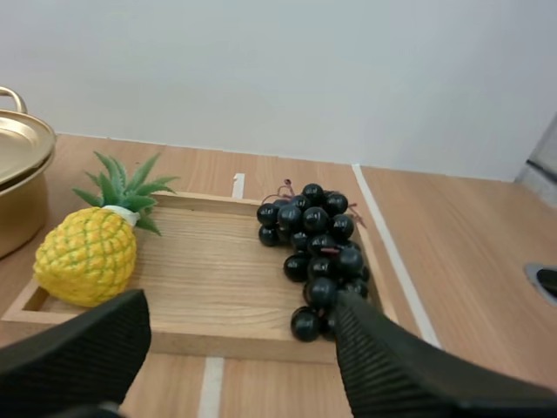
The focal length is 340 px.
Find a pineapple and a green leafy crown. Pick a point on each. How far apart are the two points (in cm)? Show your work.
Pineapple: at (83, 266), depth ≈ 20.5 cm
Green leafy crown: at (130, 195), depth ≈ 26.9 cm
Gap in the image plane ≈ 4.6 cm
Depth gap = 26.9 - 20.5 = 6.4 cm
Distance = √(gap in the image plane² + depth gap²) = √(4.6² + 6.4²) = 7.9 cm
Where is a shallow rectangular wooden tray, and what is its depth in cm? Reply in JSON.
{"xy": [221, 296], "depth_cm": 26.0}
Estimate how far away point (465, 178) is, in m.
0.51
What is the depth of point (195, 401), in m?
0.20
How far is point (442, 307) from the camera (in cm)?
29.2
